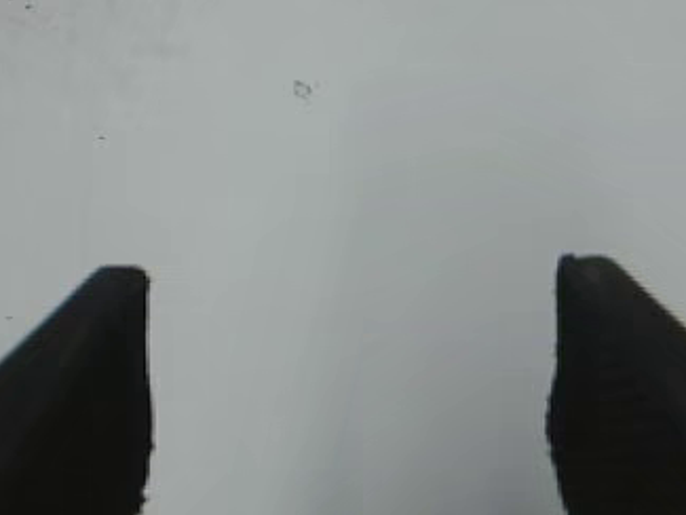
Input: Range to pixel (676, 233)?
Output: 15.1 in.
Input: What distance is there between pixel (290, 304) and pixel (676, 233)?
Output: 5.7 in
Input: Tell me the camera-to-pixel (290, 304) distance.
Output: Somewhere near 14.4 in.
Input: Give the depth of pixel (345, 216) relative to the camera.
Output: Estimated at 15.1 in.
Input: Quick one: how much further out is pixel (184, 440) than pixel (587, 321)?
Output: That's about 9.4 in.
